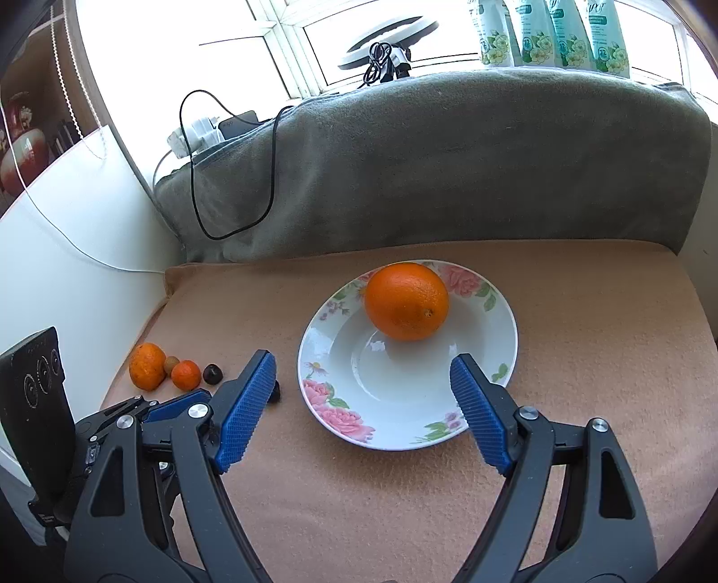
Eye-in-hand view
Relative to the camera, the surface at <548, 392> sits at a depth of 162 mm.
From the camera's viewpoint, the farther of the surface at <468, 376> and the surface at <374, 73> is the surface at <374, 73>.
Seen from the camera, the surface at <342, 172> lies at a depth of 252 mm.
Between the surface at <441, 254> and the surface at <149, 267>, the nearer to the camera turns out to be the surface at <441, 254>.
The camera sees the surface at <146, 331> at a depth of 417 mm.
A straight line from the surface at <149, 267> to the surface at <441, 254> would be 528 mm long.
